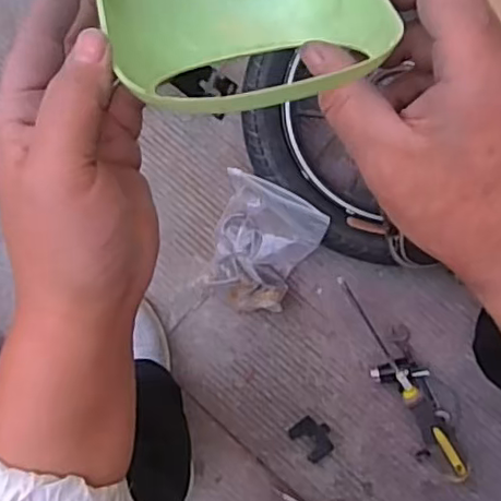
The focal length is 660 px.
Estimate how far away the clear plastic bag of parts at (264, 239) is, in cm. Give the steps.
Edges: (294, 193), (236, 306)
Real size ~ 15.3 cm
Size in pixels = sqrt((294 - 236)**2 + (306 - 193)**2) = 127 px
Distance = focal length * real size / size in pixels = 660 * 15.3 / 127 = 79.5 cm
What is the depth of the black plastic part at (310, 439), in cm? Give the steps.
Edges: (298, 420), (328, 456)
Real size ~ 5.6 cm
Size in pixels = sqrt((328 - 298)**2 + (456 - 420)**2) = 47 px
Distance = focal length * real size / size in pixels = 660 * 5.6 / 47 = 78.6 cm
